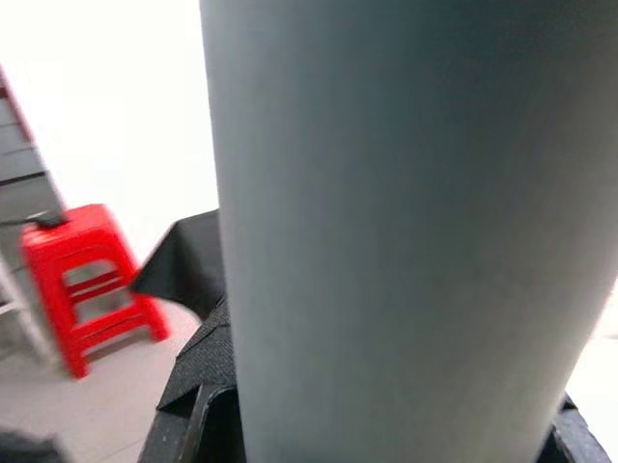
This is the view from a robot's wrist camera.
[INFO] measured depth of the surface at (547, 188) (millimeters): 40
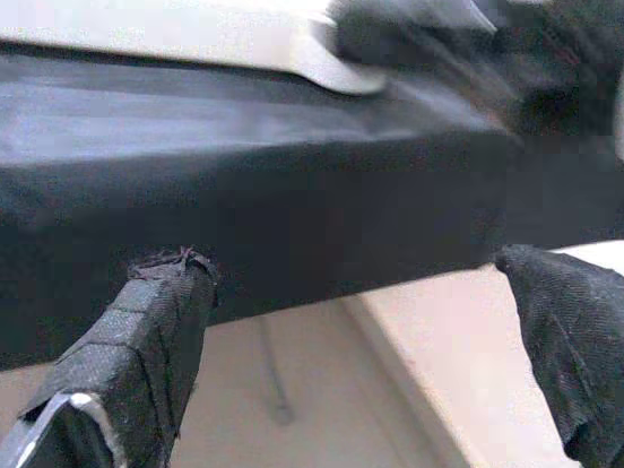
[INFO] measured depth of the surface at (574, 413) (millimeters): 73
